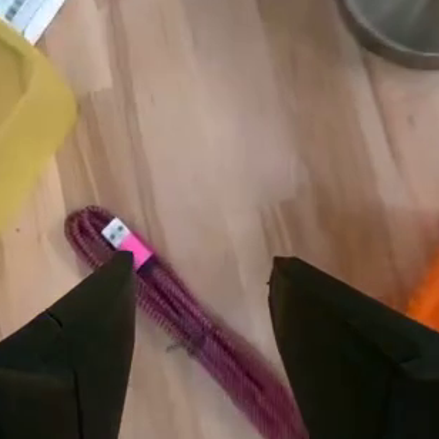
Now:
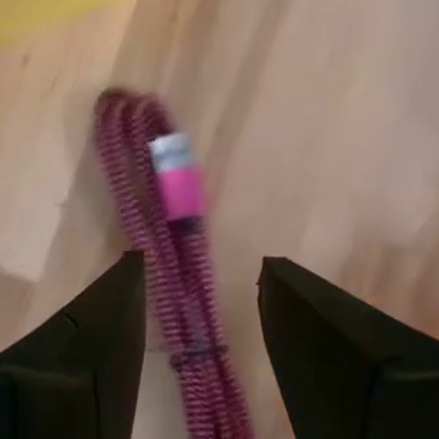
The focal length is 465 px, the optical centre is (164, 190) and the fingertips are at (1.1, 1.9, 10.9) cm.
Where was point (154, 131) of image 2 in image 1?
[101, 224]
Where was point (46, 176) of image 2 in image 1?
[62, 286]
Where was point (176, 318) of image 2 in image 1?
[171, 323]
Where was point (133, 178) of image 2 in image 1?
[103, 258]
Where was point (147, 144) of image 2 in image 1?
[101, 234]
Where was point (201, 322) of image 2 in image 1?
[190, 320]
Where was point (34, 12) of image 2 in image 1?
[5, 203]
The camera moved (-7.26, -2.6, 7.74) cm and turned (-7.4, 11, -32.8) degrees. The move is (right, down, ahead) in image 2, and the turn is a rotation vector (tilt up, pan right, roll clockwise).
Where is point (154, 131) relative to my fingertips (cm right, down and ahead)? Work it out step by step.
Same point in image 1: (101, 224)
Lens distortion: small
Corrected for the turn = (101, 224) rotated by (7.4, -11, 32.8) degrees = (19, 100)
Shift in x = 19 - 154 = -135 px
Pixels from centre = 19 - 164 = -145 px
Depth = (focal length * move right - pixels from centre * move ahead) / shift = (465 * (-7.26) - (-145) * 7.74) / (-135) = (-3375.9 - (-1122.3)) / (-135) = -2253.6 / (-135) = 16.7 cm
Right of the camera = (x - centre x) * depth / focal length = (154 - 164) * 16.7 / 465 = -0.4 cm
Down from the camera = (y - centre y) * depth / focal length = (131 - 190) * 16.7 / 465 = -2.1 cm
From the fingertips = (right, down, depth) - fingertips = (-0.4, -2.1, 16.7) - (1.1, 1.9, 10.9) = (-1.5, -4.0, 5.8) cm
Would the fingertips close on that exact spot? no
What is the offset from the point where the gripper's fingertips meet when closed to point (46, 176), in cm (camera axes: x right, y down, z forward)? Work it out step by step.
Same point in image 1: (62, 286)
Lens distortion: small
Corrected for the turn = (62, 286) rotated by (7.4, -11, 32.8) degrees = (-53, 132)
Shift in x = -53 - 46 = -99 px
Pixels from centre = -53 - 164 = -217 px
Depth = (focal length * move right - pixels from centre * move ahead) / shift = (465 * (-7.26) - (-217) * 7.74) / (-99) = (-3375.9 - (-1679.58)) / (-99) = -1696.32 / (-99) = 17.1 cm
Right of the camera = (x - centre x) * depth / focal length = (46 - 164) * 17.1 / 465 = -4.3 cm
Down from the camera = (y - centre y) * depth / focal length = (176 - 190) * 17.1 / 465 = -0.5 cm
From the fingertips = (right, down, depth) - fingertips = (-4.3, -0.5, 17.1) - (1.1, 1.9, 10.9) = (-5.4, -2.4, 6.2) cm
Would the fingertips close on that exact spot? no
